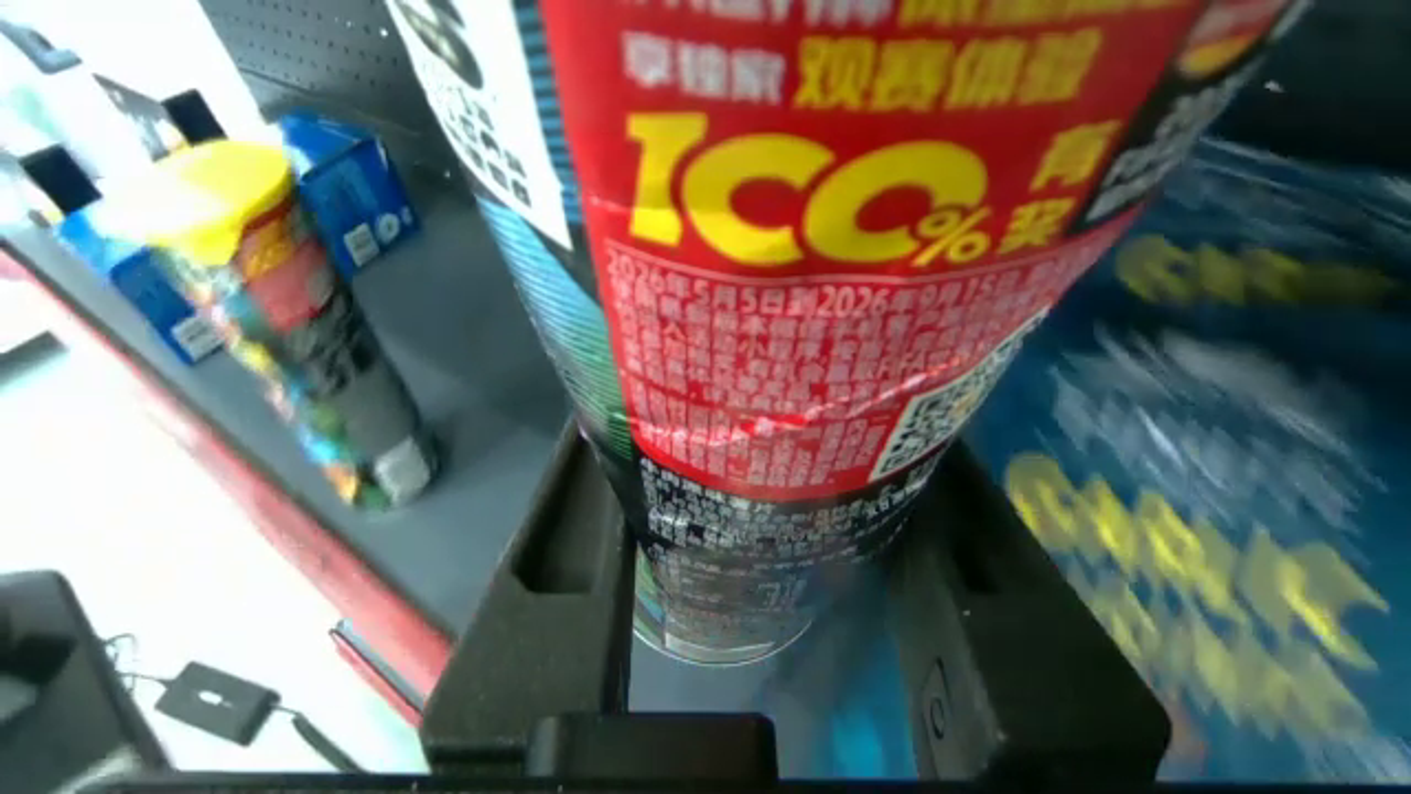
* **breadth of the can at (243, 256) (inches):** 2.4
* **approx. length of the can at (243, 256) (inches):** 8.4
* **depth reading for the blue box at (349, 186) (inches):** 22.8
